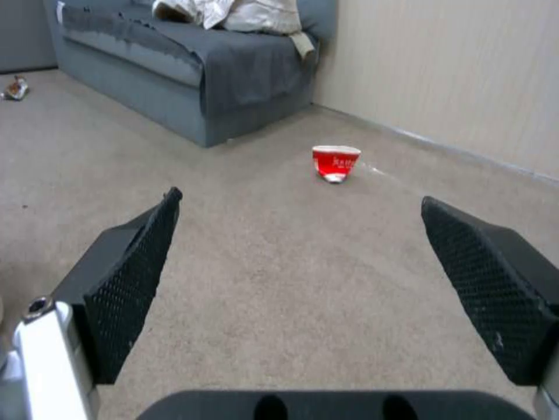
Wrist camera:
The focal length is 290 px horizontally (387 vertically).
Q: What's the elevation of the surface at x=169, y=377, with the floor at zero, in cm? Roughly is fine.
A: 0
